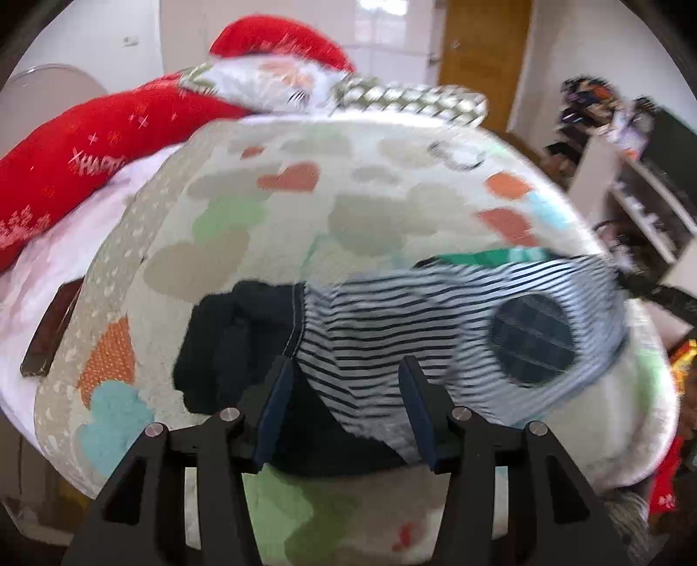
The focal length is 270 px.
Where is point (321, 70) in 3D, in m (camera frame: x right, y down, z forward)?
(-0.077, -0.705, 0.631)

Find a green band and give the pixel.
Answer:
(475, 256)

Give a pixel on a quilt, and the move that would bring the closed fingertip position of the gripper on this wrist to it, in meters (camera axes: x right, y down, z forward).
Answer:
(270, 208), offset (-0.088, -0.133, 0.165)

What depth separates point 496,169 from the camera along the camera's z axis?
0.39 m

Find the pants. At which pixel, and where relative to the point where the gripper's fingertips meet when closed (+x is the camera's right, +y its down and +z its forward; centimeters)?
(392, 330), offset (3.1, -1.0, 4.3)

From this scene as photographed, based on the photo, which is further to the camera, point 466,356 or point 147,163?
point 147,163

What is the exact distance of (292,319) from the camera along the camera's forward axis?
16.5cm

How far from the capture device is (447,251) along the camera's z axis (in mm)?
258

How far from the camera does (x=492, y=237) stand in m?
0.28

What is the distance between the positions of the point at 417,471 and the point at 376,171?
0.36 metres

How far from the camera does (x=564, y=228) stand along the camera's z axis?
30.5 cm

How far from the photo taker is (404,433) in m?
0.14

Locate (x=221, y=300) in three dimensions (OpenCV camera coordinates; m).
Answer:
(-0.083, 0.005, 0.167)

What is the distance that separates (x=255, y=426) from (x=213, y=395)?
8.6cm

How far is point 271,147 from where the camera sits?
15.79 inches

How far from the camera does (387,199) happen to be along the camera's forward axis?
12.26 inches

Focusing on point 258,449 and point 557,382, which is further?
point 557,382

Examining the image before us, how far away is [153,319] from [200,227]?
12.7 centimetres

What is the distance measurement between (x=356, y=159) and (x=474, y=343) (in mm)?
327
